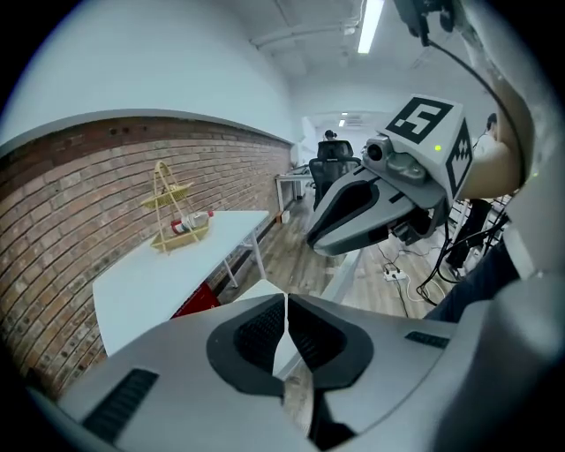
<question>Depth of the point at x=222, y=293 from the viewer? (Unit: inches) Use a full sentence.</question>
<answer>The point at x=222, y=293 appears at a camera distance of 42.6 in.</answer>
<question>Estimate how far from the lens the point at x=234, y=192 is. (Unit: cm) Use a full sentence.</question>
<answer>The estimated depth of the point at x=234, y=192 from the camera is 128.3 cm.</answer>
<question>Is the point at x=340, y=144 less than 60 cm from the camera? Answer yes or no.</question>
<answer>No</answer>
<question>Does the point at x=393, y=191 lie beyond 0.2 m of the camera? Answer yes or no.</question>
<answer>No</answer>
